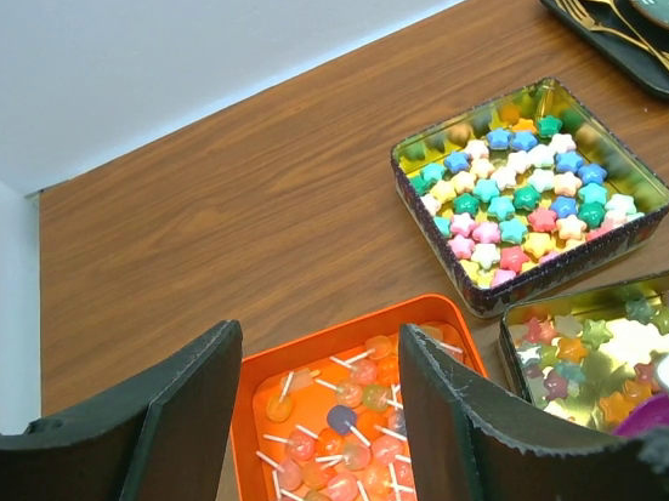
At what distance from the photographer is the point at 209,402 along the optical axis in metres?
0.111

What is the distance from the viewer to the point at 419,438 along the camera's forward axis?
0.359 ft

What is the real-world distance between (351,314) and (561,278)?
0.176 m

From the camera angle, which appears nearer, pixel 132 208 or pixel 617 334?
pixel 617 334

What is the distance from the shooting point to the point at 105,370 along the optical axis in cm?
45.0

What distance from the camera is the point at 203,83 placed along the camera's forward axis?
58.4 cm

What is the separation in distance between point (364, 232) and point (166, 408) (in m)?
0.382

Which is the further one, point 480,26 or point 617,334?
point 480,26

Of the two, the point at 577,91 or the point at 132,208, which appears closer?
the point at 577,91

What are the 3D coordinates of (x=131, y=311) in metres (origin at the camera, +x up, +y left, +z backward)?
(-0.061, 0.203, -0.477)

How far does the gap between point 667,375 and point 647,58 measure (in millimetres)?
428

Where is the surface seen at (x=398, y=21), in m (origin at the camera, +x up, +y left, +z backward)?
(0.294, -0.083, -0.604)

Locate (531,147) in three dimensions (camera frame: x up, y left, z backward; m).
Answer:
(0.098, -0.187, -0.444)

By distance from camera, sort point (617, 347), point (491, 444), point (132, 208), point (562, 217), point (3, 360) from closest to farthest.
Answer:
1. point (491, 444)
2. point (617, 347)
3. point (562, 217)
4. point (3, 360)
5. point (132, 208)

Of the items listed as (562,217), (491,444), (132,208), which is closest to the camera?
(491,444)

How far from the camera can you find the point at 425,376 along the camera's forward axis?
10.1 cm

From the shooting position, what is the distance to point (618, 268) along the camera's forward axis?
382 millimetres

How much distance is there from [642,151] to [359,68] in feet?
1.064

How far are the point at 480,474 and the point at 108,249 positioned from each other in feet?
1.766

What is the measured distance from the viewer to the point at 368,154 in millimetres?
508

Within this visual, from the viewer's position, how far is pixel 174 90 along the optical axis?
57.9cm

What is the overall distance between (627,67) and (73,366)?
617 mm

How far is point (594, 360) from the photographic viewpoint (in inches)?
13.68
